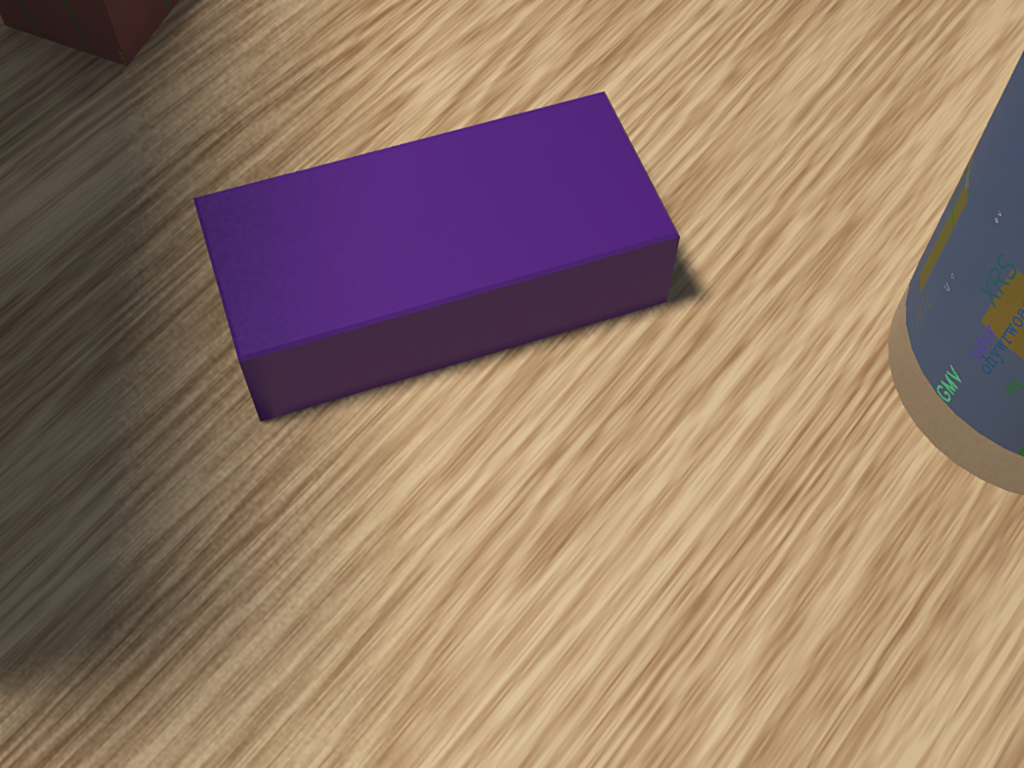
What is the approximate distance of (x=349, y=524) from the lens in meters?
0.266

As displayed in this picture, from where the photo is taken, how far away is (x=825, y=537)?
0.265 m

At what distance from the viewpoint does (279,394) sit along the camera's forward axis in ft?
0.887

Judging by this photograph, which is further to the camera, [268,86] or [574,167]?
[268,86]

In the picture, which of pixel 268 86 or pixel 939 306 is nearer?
pixel 939 306

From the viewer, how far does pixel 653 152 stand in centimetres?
31.8

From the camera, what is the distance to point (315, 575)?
10.23 inches

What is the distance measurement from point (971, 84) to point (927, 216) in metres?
0.049

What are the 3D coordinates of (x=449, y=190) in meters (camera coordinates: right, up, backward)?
(-0.014, 0.043, -0.277)

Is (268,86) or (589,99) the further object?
(268,86)

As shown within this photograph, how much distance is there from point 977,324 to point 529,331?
0.318 ft

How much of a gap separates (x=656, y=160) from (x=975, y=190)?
9.9 cm

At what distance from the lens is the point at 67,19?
325 mm

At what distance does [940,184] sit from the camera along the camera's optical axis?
31.4cm

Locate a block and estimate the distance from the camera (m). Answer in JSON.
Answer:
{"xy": [435, 252], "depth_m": 0.268}

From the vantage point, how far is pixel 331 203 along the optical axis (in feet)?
0.901

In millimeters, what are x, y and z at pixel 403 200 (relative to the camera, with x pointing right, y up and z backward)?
(-24, 41, -275)

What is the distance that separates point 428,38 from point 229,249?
0.103 metres
